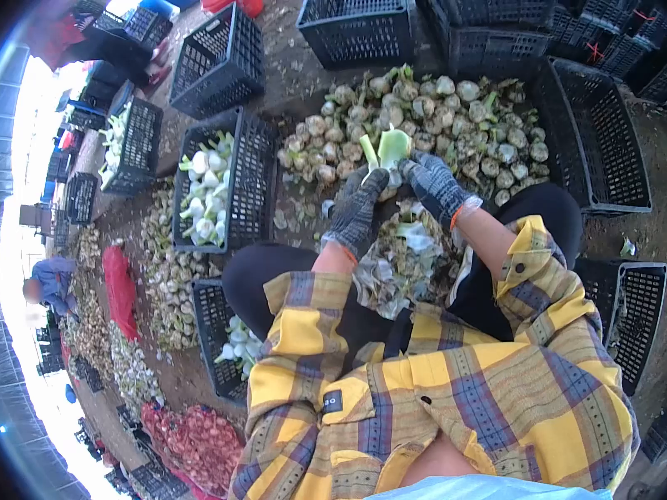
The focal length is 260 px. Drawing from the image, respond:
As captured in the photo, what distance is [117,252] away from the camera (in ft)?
4.08

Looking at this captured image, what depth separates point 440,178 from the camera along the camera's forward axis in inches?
11.24

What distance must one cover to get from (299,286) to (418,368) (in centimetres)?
18.5

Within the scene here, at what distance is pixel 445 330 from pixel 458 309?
0.182 feet

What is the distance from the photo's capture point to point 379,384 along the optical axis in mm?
263

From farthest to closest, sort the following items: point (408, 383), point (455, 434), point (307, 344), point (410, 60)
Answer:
point (410, 60), point (307, 344), point (408, 383), point (455, 434)

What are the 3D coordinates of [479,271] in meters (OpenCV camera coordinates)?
(0.233, 0.035, 0.361)

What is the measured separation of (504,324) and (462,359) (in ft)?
0.47

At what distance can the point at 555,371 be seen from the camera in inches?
5.74

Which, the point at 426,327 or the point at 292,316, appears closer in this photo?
the point at 292,316

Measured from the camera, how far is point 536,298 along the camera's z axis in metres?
0.24

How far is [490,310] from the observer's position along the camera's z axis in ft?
1.14

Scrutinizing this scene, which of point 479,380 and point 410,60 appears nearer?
point 479,380

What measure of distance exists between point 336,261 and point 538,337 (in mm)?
275

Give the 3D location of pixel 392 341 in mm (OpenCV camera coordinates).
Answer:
(93, 147, 385)

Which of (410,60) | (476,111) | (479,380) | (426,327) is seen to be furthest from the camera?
(410,60)

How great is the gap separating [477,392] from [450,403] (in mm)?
30

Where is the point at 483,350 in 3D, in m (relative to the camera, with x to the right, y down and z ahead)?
(0.173, 0.119, 0.245)

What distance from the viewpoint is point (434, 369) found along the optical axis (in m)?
0.26

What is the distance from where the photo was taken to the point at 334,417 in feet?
0.74

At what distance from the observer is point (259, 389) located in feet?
0.88

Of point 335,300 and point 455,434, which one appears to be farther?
point 335,300

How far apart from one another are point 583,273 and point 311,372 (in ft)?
2.77
